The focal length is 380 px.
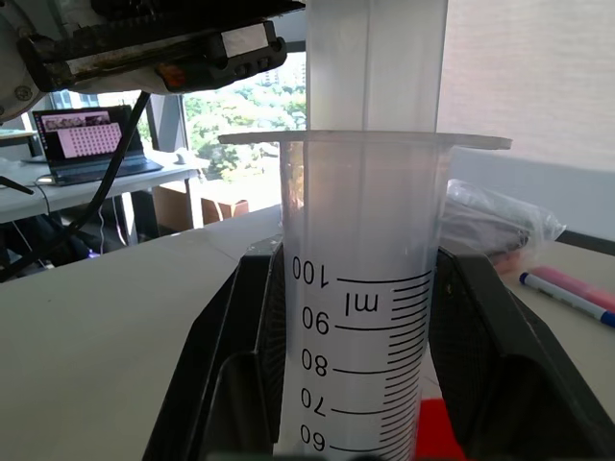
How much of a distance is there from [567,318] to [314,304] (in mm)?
434

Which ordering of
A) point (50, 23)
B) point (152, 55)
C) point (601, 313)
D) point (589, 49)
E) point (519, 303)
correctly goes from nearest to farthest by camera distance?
point (519, 303), point (152, 55), point (50, 23), point (601, 313), point (589, 49)

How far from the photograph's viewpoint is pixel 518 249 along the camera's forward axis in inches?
18.88

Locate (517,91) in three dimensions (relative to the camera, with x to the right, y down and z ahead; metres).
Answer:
(0.433, -0.279, 0.768)

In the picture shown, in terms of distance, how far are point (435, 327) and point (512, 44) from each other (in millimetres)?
856

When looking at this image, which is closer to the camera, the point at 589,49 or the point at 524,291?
the point at 524,291

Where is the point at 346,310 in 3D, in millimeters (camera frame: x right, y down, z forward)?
(8, 16, 76)

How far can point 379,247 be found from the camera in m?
0.073

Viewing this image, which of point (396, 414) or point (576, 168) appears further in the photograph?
point (576, 168)

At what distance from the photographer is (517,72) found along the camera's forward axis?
75.5 cm

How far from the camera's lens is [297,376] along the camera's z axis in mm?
84

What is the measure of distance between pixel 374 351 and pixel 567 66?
828 mm

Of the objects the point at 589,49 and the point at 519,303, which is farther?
the point at 589,49

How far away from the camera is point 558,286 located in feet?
1.427

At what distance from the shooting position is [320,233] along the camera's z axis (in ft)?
0.246

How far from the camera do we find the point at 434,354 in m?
0.082

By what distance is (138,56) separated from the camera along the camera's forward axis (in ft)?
0.302

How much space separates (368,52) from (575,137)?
0.825 meters

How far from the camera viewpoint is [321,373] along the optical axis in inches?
3.19

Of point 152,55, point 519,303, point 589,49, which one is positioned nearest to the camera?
point 519,303

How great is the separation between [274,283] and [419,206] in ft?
0.105

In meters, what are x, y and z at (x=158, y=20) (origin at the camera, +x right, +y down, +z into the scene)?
(-0.035, -0.050, 0.090)

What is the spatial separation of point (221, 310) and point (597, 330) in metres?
0.448
